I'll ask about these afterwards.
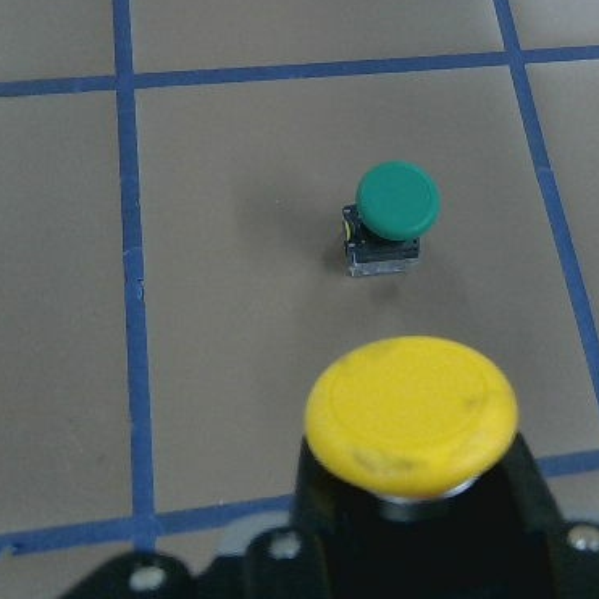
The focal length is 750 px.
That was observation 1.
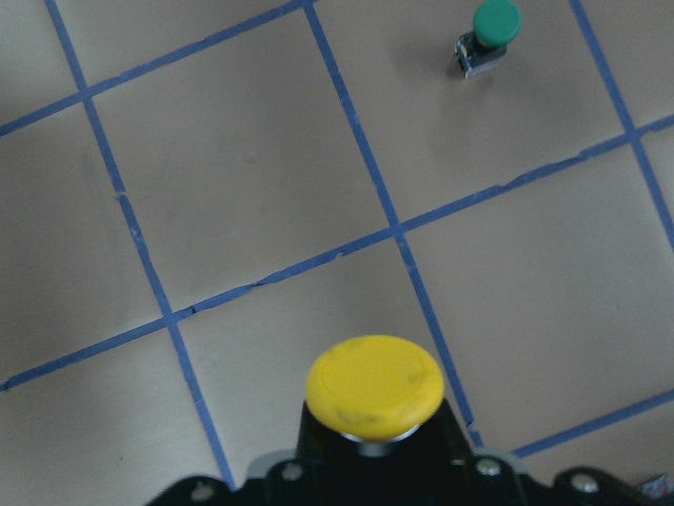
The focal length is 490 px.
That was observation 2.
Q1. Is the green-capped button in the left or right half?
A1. right

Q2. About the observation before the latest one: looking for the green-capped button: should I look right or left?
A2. right

